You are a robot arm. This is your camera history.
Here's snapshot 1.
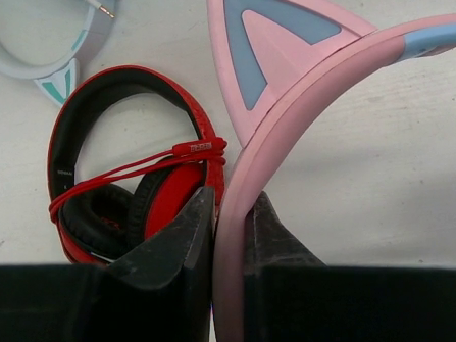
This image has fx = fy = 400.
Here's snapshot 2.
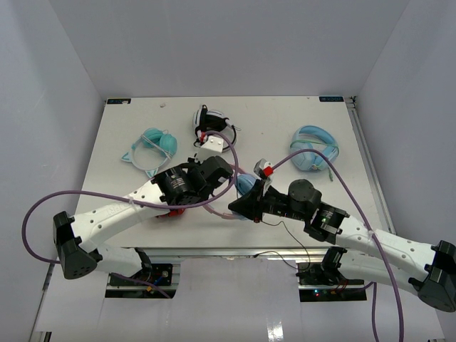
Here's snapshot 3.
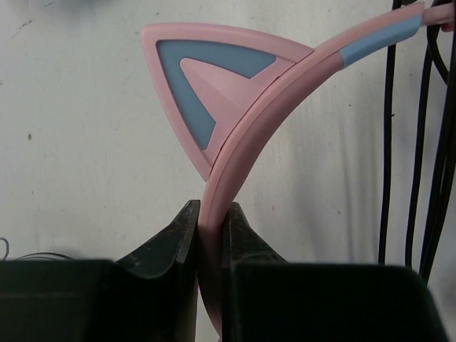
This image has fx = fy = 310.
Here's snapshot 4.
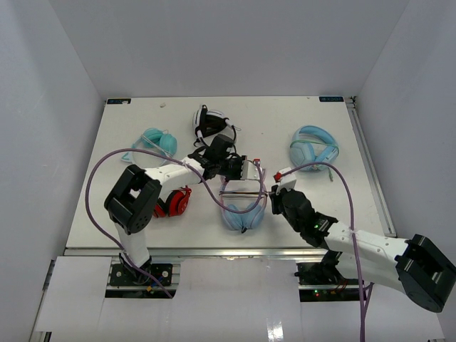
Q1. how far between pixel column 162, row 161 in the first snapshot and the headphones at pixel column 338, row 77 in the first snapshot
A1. about 216 millimeters

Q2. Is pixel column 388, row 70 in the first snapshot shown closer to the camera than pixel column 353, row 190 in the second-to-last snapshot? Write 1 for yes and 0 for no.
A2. 0

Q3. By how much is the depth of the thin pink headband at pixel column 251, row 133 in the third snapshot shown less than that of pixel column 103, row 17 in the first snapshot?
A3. 267 millimeters

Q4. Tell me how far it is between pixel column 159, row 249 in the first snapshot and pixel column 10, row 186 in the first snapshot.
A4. about 405 millimeters

